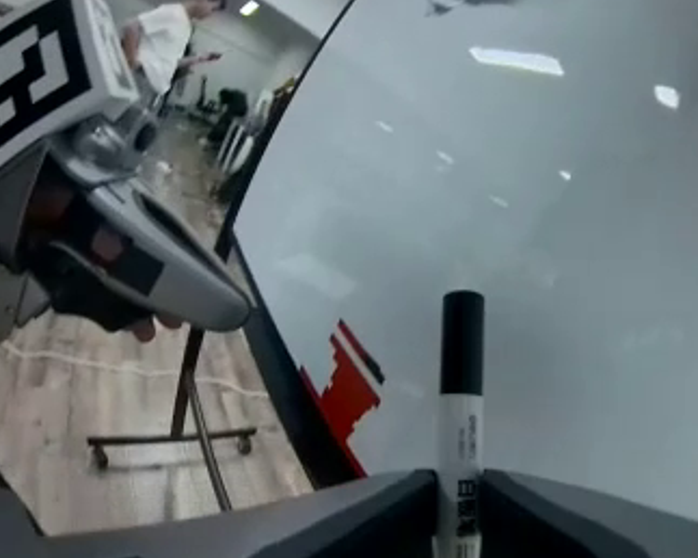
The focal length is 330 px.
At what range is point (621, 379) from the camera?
139mm

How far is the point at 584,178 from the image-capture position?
0.18 metres

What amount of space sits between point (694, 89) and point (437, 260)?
23.8 centimetres

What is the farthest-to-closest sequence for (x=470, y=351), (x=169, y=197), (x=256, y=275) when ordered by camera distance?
(x=169, y=197), (x=256, y=275), (x=470, y=351)

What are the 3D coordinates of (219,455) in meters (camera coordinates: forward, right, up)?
(1.138, -0.508, -0.623)

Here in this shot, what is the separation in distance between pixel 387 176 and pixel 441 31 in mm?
199

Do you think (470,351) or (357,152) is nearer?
(470,351)

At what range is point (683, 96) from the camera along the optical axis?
129 millimetres

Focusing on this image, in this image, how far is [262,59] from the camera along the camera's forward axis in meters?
4.61

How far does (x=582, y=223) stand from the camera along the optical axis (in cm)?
17.7

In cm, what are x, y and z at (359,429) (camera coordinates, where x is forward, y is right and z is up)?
(31.3, 0.5, -15.0)

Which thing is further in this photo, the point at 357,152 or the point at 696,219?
the point at 357,152

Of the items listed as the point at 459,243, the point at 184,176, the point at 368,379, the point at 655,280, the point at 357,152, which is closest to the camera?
the point at 655,280

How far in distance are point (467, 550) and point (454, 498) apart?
0.02m

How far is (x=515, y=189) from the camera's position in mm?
224

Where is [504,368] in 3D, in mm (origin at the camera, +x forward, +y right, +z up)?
(203, 106, -63)

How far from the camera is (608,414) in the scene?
0.14 meters

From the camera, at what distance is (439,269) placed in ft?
0.88

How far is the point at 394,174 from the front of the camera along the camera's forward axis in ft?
1.13

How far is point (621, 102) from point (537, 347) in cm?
19.0

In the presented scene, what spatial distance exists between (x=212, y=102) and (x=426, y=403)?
19.287 ft

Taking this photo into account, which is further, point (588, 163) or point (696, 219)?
point (588, 163)
